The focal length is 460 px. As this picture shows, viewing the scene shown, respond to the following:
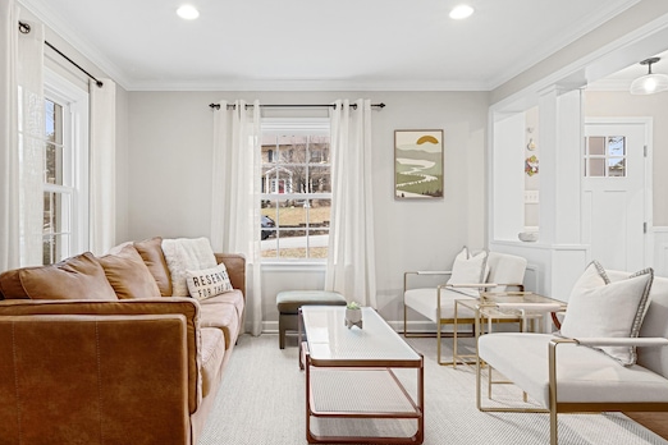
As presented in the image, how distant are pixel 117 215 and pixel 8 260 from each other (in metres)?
2.04

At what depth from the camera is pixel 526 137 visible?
4807 millimetres

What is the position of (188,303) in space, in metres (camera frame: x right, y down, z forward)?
(-0.61, 0.34, 1.90)

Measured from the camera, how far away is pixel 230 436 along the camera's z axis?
242cm

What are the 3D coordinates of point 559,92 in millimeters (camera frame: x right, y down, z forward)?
(1785, -1031, 3688)

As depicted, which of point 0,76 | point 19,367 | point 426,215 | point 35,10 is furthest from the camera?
point 426,215

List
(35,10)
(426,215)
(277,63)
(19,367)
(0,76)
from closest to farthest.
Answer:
(19,367)
(0,76)
(35,10)
(277,63)
(426,215)

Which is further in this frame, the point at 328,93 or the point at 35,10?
the point at 328,93

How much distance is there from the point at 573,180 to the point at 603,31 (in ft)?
3.72

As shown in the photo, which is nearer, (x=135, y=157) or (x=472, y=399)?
(x=472, y=399)

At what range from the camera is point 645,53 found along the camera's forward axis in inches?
117

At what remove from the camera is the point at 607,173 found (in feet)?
16.0

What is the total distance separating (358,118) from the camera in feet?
14.8

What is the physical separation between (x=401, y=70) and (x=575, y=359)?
2.96 meters

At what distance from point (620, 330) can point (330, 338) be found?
1453mm

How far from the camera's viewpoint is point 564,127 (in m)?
3.70

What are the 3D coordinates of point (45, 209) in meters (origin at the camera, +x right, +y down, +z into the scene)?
(-2.11, -0.10, 3.27)

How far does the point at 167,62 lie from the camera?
393cm

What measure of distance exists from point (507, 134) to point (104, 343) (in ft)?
13.6

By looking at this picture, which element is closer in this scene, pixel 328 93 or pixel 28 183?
pixel 28 183

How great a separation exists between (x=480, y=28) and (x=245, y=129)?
2.30m

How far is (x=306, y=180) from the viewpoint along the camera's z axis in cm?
482

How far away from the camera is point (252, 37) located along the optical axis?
340 cm
